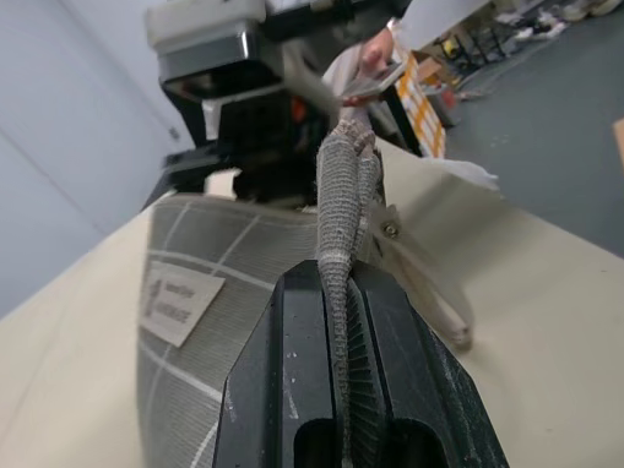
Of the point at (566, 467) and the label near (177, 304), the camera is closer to the point at (566, 467).
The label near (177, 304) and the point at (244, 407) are 118 millimeters apart.
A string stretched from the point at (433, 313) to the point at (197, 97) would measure 119 millimeters.
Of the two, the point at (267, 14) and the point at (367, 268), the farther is the point at (267, 14).
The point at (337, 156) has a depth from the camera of 106 millimeters.
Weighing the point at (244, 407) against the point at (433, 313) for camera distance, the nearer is the point at (244, 407).
